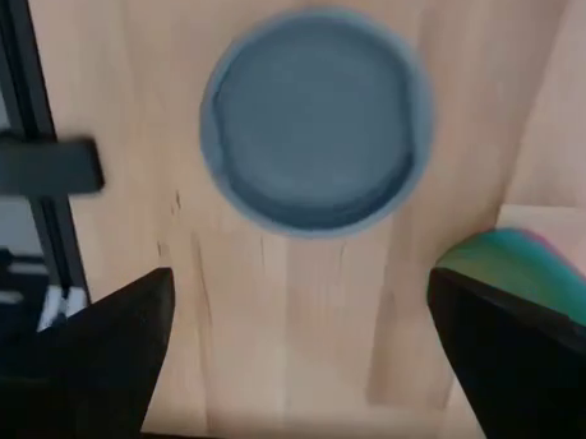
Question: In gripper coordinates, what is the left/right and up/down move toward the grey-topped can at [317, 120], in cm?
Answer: Right: 0.9 cm, up: 3.1 cm.

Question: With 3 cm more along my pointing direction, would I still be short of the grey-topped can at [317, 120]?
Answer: Yes.

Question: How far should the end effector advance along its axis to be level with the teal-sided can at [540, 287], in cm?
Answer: Roughly 2.6 cm.

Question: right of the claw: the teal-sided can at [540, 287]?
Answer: Yes.

